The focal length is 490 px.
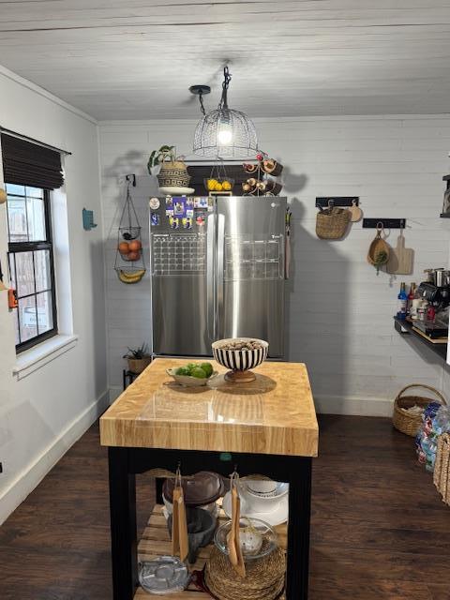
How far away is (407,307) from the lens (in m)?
4.09

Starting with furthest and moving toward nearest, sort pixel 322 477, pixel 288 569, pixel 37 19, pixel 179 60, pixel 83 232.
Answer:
1. pixel 83 232
2. pixel 322 477
3. pixel 179 60
4. pixel 37 19
5. pixel 288 569

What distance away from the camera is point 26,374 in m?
3.03

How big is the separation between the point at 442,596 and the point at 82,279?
311 cm

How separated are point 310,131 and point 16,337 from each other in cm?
277

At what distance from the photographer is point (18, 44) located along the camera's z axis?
95.2 inches

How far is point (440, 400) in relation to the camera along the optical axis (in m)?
4.22

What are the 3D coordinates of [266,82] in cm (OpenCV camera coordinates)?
(26, -135, 305)

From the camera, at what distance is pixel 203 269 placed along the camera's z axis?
364 centimetres

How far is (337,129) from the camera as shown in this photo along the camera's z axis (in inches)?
159

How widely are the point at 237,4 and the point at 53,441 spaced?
2.91 m

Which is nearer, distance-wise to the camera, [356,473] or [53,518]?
[53,518]

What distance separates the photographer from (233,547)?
71.7 inches

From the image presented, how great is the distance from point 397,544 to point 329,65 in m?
2.62

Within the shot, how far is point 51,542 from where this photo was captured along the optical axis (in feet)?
8.57

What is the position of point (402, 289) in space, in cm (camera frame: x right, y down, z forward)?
(148, -9, 411)

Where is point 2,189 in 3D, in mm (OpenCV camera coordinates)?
(-1187, -587, 2625)

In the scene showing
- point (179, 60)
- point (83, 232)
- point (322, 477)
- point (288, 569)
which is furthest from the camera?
point (83, 232)

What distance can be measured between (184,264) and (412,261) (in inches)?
75.7

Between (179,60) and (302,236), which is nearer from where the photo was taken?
(179,60)

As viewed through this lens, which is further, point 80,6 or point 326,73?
point 326,73

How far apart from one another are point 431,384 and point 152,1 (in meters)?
3.62

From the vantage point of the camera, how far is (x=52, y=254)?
3607mm
